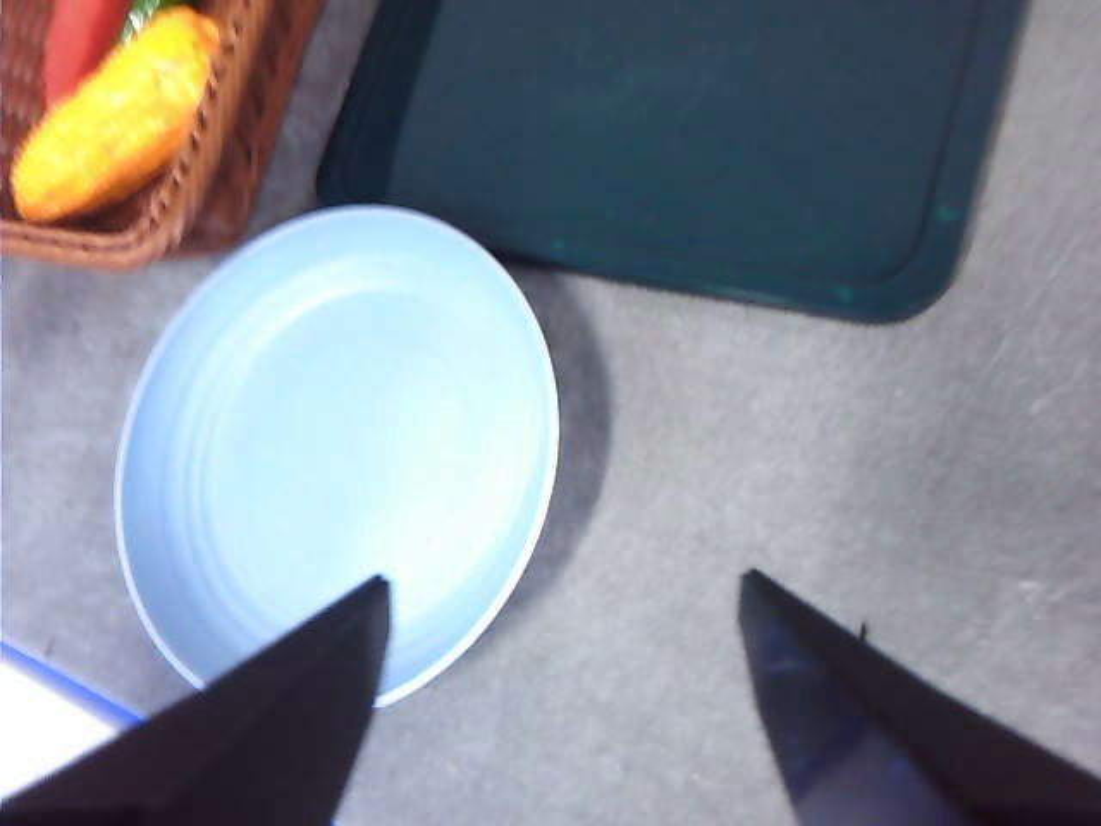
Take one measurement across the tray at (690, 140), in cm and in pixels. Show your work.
Actual size ≈ 27.0 cm
Opposite edges: (322, 161), (986, 161)
Apparent size = 986 − 322 = 664 px
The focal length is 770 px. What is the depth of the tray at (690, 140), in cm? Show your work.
Distance from the camera = focal length × actual size / apparent size = 770 × 27.0 / 664 = 31.3 cm
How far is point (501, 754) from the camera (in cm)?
27.2
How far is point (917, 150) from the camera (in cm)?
26.8
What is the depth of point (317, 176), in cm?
35.7
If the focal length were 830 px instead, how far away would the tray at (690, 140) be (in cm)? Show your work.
Distance from the camera = focal length × actual size / apparent size = 830 × 27.0 / 664 = 33.8 cm
